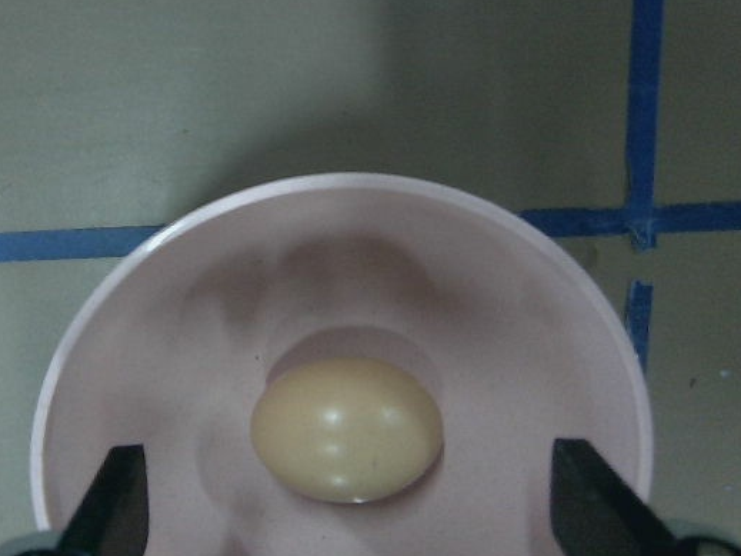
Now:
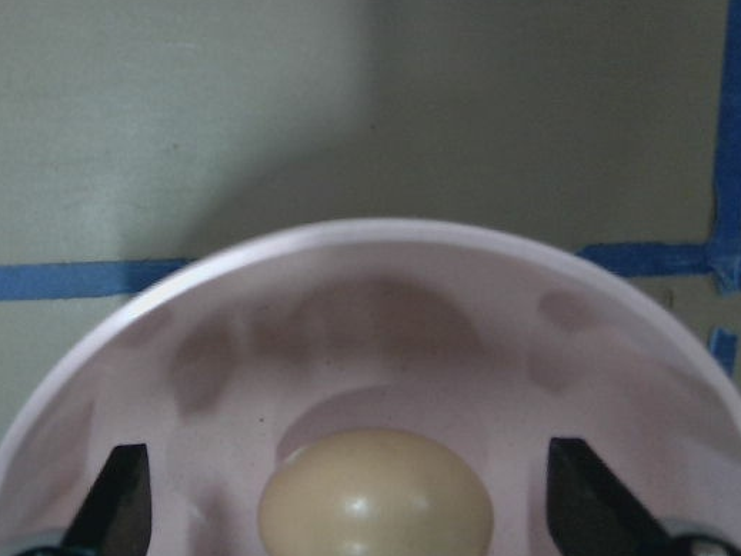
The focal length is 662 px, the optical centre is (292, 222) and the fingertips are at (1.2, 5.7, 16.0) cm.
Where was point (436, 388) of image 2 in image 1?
[401, 329]
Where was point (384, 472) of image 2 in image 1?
[354, 390]
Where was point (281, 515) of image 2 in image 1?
[270, 425]
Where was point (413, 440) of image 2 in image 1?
[381, 366]
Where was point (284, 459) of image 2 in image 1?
[273, 382]
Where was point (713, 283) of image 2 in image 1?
[629, 242]
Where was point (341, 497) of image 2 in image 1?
[319, 409]
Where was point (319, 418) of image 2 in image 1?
[302, 351]
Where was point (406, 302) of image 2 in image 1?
[374, 254]
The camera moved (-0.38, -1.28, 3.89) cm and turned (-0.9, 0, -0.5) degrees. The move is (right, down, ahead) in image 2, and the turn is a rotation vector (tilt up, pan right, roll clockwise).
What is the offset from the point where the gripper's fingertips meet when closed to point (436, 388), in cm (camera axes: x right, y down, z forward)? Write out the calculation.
In image 1: (401, 329)
Lens distortion: small
Corrected for the turn = (401, 329) rotated by (0.9, 0, 0.5) degrees = (400, 319)
Shift in y = 319 - 388 = -69 px
Pixels from centre = 319 - 222 = 97 px
Depth = (focal length · move down - pixels from centre · move ahead) / shift = (662 · (-1.28) - 97 · 3.89) / (-69) = (-847.36 - 377.33) / (-69) = -1224.69 / (-69) = 17.7 cm
Right of the camera = (x - centre x) · depth / focal length = (436 - 292) · 17.7 / 662 = 3.9 cm
Down from the camera = (y - centre y) · depth / focal length = (388 - 222) · 17.7 / 662 = 4.4 cm
Offset = (right, down, depth) - fingertips = (3.9, 4.4, 17.7) - (1.2, 5.7, 16.0) = (2.7, -1.3, 1.7) cm
If I closed now, would that point be between the fingertips? no
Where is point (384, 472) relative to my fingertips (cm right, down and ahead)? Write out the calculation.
In image 1: (354, 390)
Lens distortion: small
Corrected for the turn = (354, 390) rotated by (0.9, 0, 0.5) degrees = (352, 380)
Shift in y = 380 - 472 = -92 px
Pixels from centre = 380 - 222 = 158 px
Depth = (focal length · move down - pixels from centre · move ahead) / shift = (662 · (-1.28) - 158 · 3.89) / (-92) = (-847.36 - 614.62) / (-92) = -1461.98 / (-92) = 15.9 cm
Right of the camera = (x - centre x) · depth / focal length = (384 - 292) · 15.9 / 662 = 2.2 cm
Down from the camera = (y - centre y) · depth / focal length = (472 - 222) · 15.9 / 662 = 6.0 cm
Offset = (right, down, depth) - fingertips = (2.2, 6.0, 15.9) - (1.2, 5.7, 16.0) = (1.0, 0.3, -0.1) cm
If I closed now, would that point be between the fingertips? yes
